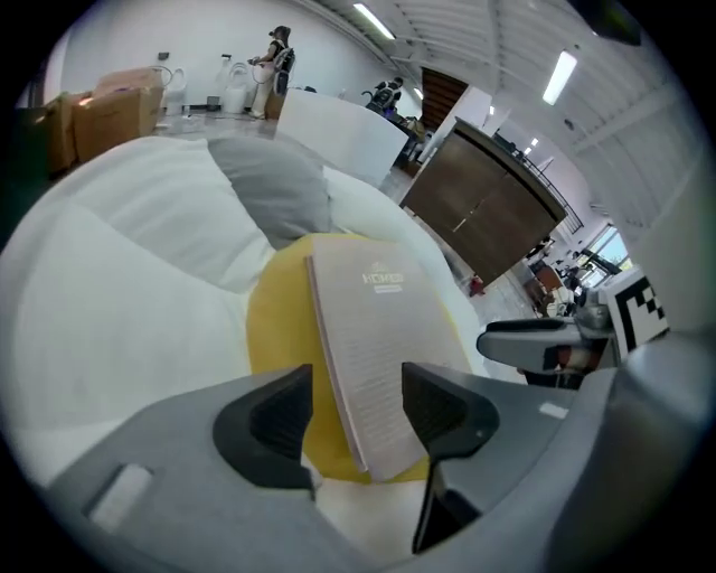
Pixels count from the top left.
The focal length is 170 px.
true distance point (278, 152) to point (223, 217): 7.7 inches
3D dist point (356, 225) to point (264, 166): 8.4 inches
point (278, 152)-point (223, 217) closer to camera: Point (223, 217)
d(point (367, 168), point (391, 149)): 12.6 inches
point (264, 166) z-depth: 9.7 inches
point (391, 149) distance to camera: 53.8 inches
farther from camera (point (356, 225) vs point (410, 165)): Point (410, 165)
